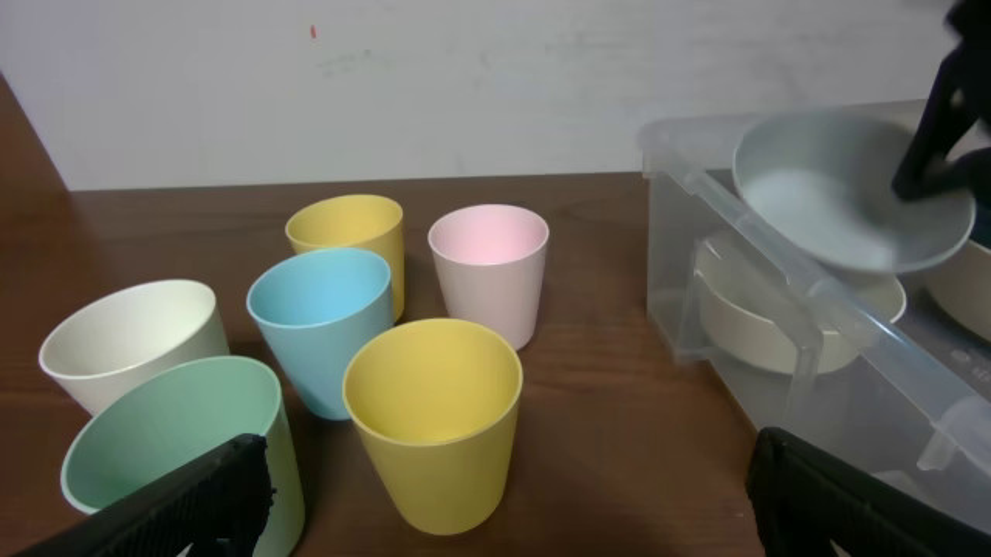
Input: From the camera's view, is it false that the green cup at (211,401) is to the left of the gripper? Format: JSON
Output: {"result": "no"}
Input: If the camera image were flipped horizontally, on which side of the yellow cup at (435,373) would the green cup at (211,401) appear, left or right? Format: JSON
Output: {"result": "right"}
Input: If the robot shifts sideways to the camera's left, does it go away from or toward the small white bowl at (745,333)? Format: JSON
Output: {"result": "away from"}
